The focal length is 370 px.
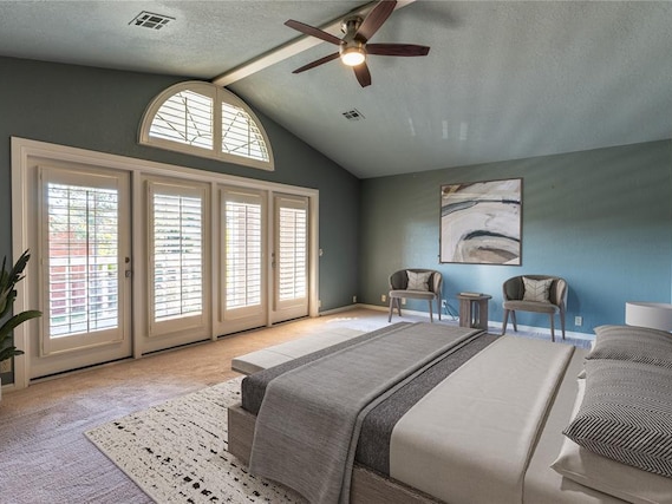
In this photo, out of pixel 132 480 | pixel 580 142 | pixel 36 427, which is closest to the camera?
pixel 132 480

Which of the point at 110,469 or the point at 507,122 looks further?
the point at 507,122

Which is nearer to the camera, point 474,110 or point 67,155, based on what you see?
point 67,155

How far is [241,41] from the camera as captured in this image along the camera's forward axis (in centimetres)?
359

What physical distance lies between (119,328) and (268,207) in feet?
7.98

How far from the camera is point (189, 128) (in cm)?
444

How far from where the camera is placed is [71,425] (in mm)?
2566

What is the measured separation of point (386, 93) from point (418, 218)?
256 centimetres

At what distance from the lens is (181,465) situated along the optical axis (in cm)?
208

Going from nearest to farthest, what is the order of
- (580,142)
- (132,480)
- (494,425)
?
(494,425), (132,480), (580,142)

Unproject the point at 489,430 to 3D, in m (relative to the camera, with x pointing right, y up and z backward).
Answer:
(0.59, -0.68, -1.42)

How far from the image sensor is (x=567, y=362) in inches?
86.5

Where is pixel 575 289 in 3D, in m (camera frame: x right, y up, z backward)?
(3.23, -0.51, -5.00)

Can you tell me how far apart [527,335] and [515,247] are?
128cm

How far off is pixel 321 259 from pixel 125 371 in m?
3.42

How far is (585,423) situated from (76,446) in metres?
2.72

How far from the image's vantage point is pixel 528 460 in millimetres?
1263

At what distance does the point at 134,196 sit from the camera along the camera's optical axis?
154 inches

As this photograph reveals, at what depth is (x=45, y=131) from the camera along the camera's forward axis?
10.9 feet

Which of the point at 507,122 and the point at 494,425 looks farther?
the point at 507,122

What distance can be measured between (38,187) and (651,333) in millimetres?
4622

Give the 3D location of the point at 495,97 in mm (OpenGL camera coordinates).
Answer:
(1742, 1689, -4053)

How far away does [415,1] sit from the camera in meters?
2.98
